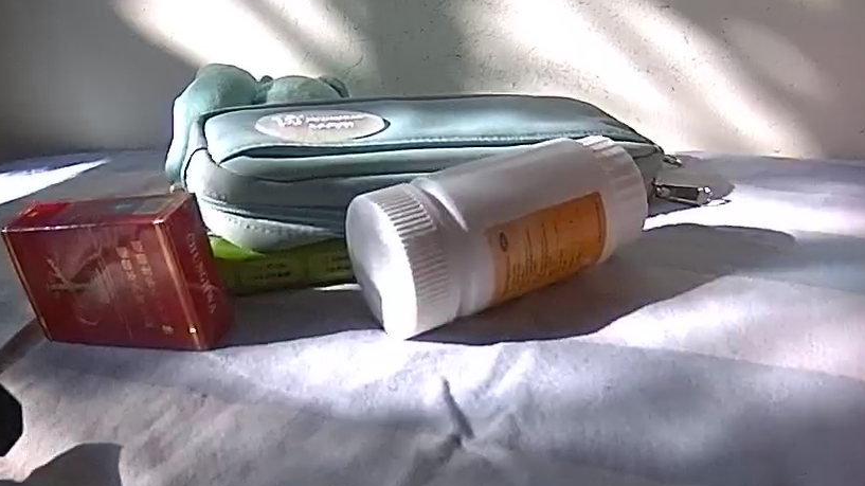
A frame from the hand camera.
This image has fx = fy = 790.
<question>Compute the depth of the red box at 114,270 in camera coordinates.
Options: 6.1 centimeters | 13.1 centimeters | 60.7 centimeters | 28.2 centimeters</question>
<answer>28.2 centimeters</answer>
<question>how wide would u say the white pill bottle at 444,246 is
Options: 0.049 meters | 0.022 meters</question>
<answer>0.049 meters</answer>
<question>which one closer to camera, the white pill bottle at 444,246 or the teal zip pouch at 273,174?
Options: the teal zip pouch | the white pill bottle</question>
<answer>the white pill bottle</answer>
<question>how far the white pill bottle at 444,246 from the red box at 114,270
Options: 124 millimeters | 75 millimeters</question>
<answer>124 millimeters</answer>
